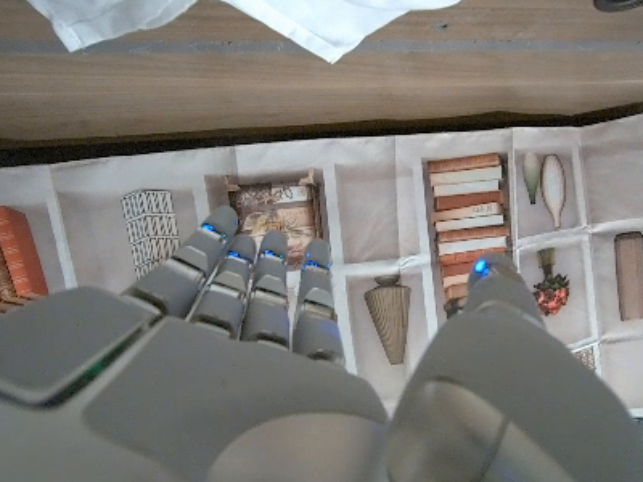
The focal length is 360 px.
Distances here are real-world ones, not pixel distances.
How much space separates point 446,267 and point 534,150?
25.5cm

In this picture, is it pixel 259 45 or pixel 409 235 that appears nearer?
pixel 259 45

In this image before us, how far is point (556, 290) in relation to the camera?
2.092ft

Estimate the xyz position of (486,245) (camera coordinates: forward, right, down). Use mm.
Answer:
(596, 282, 7)

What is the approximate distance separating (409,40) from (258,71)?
0.149 metres

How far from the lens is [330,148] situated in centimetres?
54.1

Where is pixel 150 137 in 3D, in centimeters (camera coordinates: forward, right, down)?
(51.2, -23.6, -13.2)

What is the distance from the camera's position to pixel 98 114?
42.1cm

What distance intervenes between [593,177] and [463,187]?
29.7cm

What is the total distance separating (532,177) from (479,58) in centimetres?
31.4

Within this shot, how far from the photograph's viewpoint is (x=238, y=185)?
0.515 meters

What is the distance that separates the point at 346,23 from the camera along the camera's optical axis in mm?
285

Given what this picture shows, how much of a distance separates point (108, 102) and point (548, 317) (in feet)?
2.418

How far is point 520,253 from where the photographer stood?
610 mm

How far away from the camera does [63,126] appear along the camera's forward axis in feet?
1.449

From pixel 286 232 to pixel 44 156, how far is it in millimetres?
336

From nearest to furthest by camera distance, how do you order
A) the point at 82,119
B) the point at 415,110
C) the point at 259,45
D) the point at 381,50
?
the point at 259,45 < the point at 381,50 < the point at 82,119 < the point at 415,110

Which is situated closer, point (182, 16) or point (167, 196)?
point (182, 16)

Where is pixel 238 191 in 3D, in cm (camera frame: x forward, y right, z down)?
(51.6, -11.7, -6.4)

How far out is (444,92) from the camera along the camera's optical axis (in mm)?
484

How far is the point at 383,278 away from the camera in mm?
561

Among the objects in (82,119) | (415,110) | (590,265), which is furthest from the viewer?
(590,265)

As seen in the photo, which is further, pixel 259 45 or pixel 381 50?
pixel 381 50
